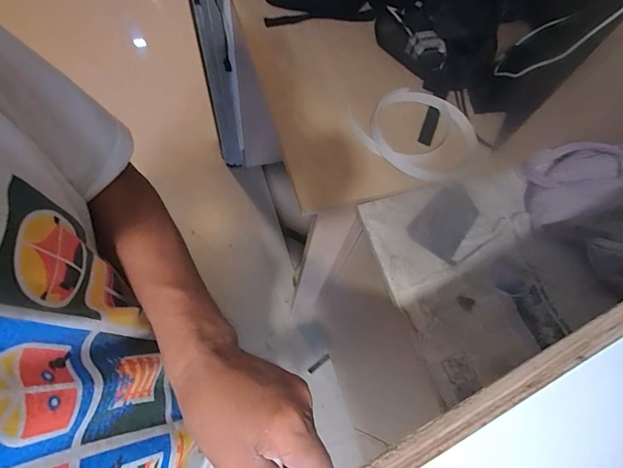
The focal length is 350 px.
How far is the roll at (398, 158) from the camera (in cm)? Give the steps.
Edges: (350, 116), (447, 180)
Physical span ≈ 19.7 cm
Apparent span = √((447 − 350)² + (180 − 116)²) = 116 px
Distance = focal length × physical span / apparent span = 350 × 19.7 / 116 = 59.4 cm
